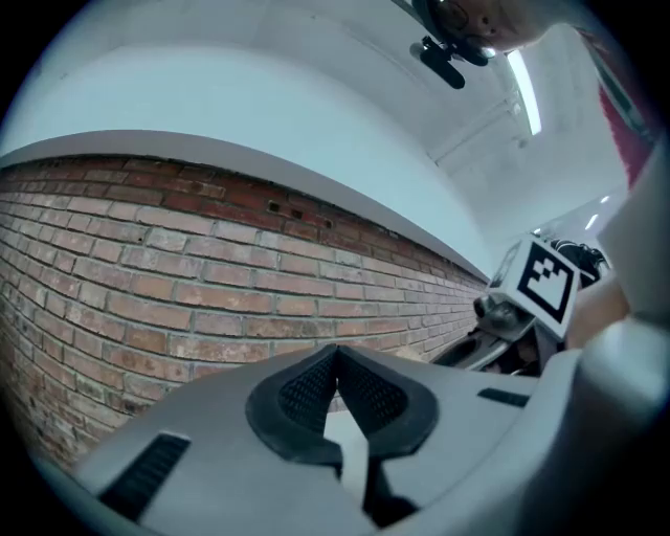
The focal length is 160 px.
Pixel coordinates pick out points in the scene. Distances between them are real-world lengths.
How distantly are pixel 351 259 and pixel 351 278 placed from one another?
76 mm

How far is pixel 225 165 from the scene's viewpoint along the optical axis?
359 millimetres

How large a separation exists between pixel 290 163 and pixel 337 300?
1.405 feet

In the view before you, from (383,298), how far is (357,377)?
0.560 m

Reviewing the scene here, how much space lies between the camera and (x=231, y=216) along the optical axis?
39.1cm

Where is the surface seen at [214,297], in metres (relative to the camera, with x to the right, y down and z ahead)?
(-0.286, 0.071, 0.316)

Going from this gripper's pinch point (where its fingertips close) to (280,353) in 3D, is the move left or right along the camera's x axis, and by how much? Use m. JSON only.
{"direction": "left", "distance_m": 0.147}

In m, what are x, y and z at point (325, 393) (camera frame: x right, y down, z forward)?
(-0.006, 0.078, 0.083)

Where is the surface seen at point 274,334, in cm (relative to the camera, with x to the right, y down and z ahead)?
(-15.3, 16.8, 36.7)

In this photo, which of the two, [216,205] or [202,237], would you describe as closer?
[202,237]

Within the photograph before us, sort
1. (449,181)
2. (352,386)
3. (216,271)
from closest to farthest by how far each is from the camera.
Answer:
(352,386)
(216,271)
(449,181)

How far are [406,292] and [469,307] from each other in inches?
43.00

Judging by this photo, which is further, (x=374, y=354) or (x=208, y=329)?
(x=208, y=329)

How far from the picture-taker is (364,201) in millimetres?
531

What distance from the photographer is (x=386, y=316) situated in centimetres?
59.1

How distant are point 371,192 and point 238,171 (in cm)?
44.0

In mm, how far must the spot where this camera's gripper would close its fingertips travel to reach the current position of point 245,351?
334

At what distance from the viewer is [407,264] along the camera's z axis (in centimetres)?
77.2

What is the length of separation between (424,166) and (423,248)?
869mm

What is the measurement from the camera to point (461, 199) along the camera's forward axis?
1.874 meters

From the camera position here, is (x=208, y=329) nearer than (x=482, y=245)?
Yes

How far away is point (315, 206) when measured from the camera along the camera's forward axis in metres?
0.558

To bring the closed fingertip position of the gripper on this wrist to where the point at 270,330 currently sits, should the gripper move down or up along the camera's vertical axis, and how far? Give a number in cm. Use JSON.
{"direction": "down", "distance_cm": 10.3}

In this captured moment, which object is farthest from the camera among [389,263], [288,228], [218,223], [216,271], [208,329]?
[389,263]

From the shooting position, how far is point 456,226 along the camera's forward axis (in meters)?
1.129

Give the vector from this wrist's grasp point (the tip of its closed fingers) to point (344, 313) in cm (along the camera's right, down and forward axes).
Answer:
(2.2, 9.4, 38.5)

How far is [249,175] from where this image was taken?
1.344ft
